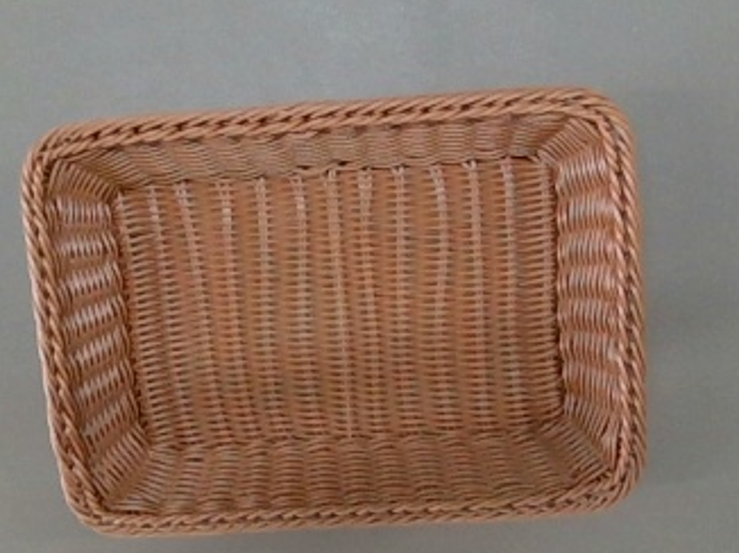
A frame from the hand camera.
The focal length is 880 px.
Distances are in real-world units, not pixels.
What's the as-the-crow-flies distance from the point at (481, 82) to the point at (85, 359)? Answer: around 0.290 m
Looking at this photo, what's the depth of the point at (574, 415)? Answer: around 0.547 m
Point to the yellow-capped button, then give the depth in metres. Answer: no yellow-capped button visible
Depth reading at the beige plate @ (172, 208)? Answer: no beige plate visible
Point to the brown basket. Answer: (327, 116)
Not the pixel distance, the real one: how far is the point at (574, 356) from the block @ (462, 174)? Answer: not visible
